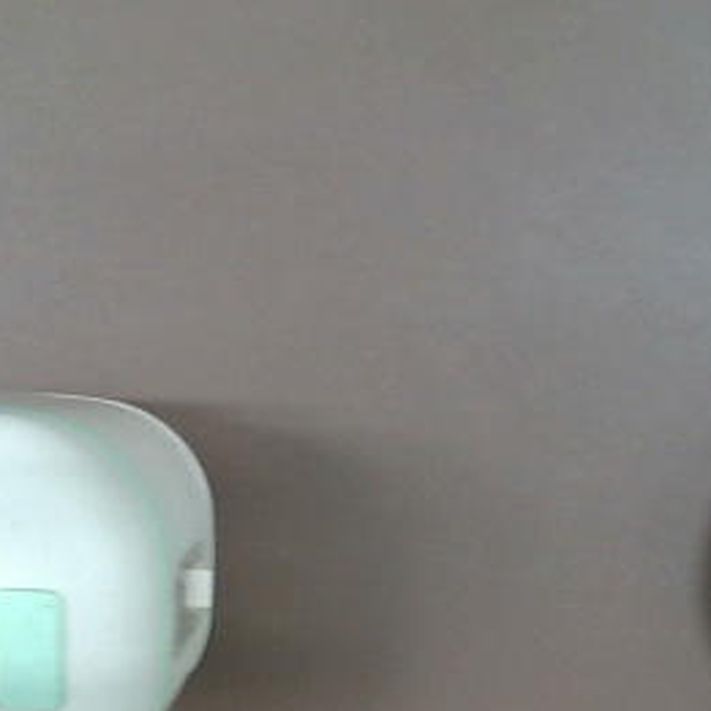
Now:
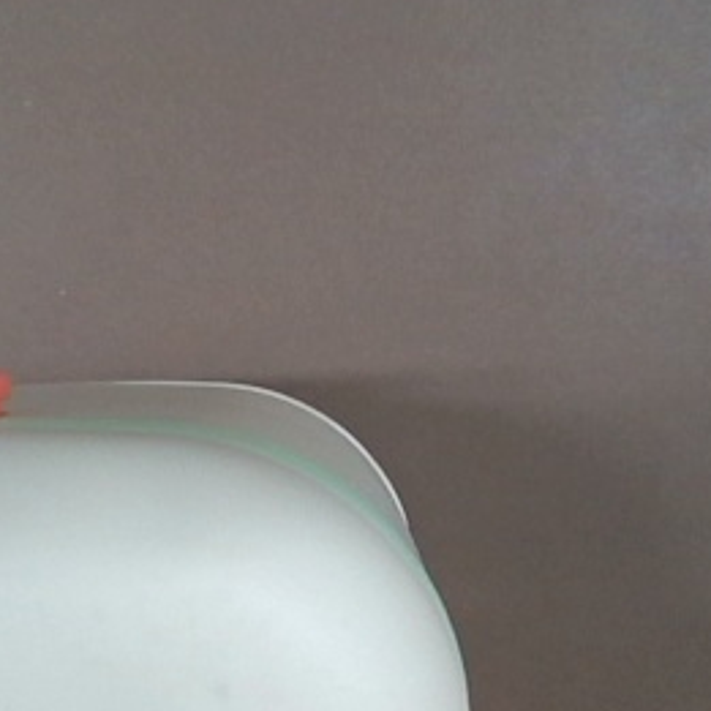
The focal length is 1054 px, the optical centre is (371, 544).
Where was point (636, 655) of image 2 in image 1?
[368, 597]
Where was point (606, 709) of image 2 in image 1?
[348, 632]
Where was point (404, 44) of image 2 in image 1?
[236, 205]
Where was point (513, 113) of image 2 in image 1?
[300, 250]
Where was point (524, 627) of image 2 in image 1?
[296, 573]
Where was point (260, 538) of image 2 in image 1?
[44, 461]
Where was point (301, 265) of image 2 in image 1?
[167, 332]
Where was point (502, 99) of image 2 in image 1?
[294, 241]
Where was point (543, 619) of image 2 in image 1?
[309, 568]
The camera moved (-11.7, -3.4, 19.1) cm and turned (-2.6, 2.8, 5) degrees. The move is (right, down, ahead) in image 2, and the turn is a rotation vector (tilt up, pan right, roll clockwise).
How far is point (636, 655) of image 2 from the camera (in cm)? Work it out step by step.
Match in image 1: (368, 597)
Lens distortion: small
Corrected for the turn = (368, 597) rotated by (2.6, -2.8, -5) degrees = (319, 552)
Disparity in x = 319 - 636 = -317 px
Pixels from centre = 319 - 371 = -52 px
Depth = (focal length * move right - pixels from centre * move ahead) / disparity = (1054 * (-11.7) - (-52) * 19.1) / (-317) = (-12331.8 - (-993.2)) / (-317) = -11338.6 / (-317) = 35.8 cm
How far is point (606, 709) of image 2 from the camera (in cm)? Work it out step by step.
Match in image 1: (348, 632)
Lens distortion: small
Corrected for the turn = (348, 632) rotated by (2.6, -2.8, -5) degrees = (302, 588)
Disparity in x = 302 - 606 = -304 px
Pixels from centre = 302 - 371 = -69 px
Depth = (focal length * move right - pixels from centre * move ahead) / disparity = (1054 * (-11.7) - (-69) * 19.1) / (-304) = (-12331.8 - (-1317.9)) / (-304) = -11013.9 / (-304) = 36.2 cm
